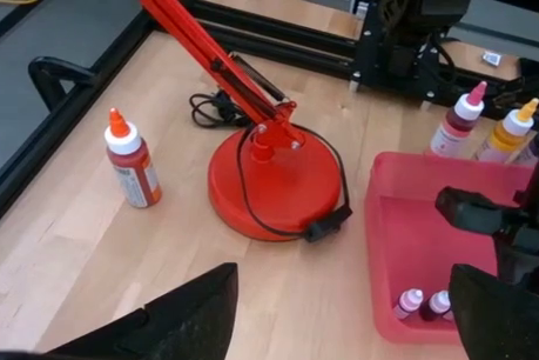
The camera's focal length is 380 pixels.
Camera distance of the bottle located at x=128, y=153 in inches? 13.1
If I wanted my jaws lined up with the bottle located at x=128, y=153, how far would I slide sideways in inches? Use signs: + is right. -6.5
